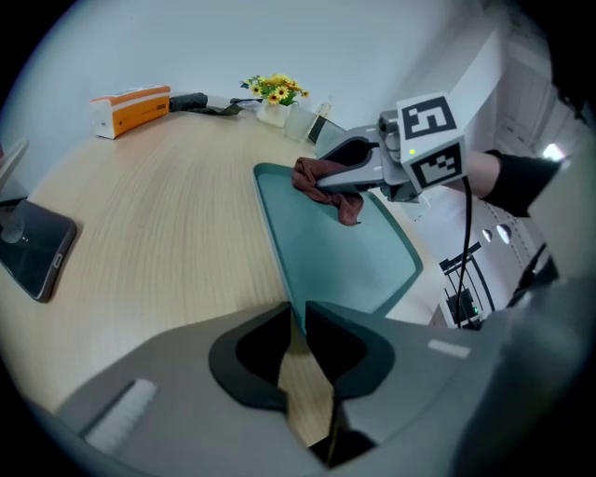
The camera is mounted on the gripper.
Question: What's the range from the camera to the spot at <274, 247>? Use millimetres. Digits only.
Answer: 130

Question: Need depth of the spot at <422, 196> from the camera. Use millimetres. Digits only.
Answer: 1206

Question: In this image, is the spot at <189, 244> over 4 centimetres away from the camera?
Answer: yep

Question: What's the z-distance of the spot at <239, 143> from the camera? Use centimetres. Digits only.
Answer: 22.9

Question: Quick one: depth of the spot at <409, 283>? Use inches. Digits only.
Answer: 8.0

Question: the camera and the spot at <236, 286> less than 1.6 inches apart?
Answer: nope

